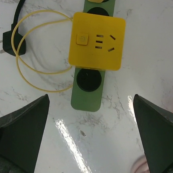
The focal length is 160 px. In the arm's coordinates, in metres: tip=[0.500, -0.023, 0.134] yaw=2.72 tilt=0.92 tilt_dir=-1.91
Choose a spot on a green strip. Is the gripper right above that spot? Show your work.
Green strip: pixel (84, 103)
Where the gripper would land: (97, 94)
Error right in the picture ≈ -0.018 m
Error up in the picture ≈ -0.014 m
Picture right, in the arm's axes = (cos(yaw), sin(yaw)) = (cos(2.72), sin(2.72)) = (-0.912, 0.409)
Picture up, in the arm's axes = (-sin(yaw), cos(yaw)) = (-0.409, -0.912)
Move = error right * picture right + error up * picture up = -0.018 * (-0.912, 0.409) + (-0.014) * (-0.409, -0.912) = (0.022, 0.005) m
Goal = tip + move = (0.500, -0.023) + (0.022, 0.005) = (0.522, -0.018) m
Length of the move = sqrt(0.022^2 + 0.005^2) = 0.023 m
Lined up (within 0.02 m)? 0.023 >= 0.02, so no
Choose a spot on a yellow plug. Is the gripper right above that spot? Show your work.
Yellow plug: pixel (97, 41)
Where the gripper would land: (97, 94)
Error right in the picture ≈ 0.005 m
Error up in the picture ≈ 0.062 m
Picture right, in the arm's axes = (cos(yaw), sin(yaw)) = (cos(2.72), sin(2.72)) = (-0.912, 0.409)
Picture up, in the arm's axes = (-sin(yaw), cos(yaw)) = (-0.409, -0.912)
Move = error right * picture right + error up * picture up = 0.005 * (-0.912, 0.409) + 0.062 * (-0.409, -0.912) = (-0.030, -0.054) m
Goal = tip + move = (0.500, -0.023) + (-0.030, -0.054) = (0.470, -0.077) m
Length of the move = sqrt((-0.030)^2 + (-0.054)^2) = 0.062 m
Lined up (within 0.02 m)? 0.062 >= 0.02, so no
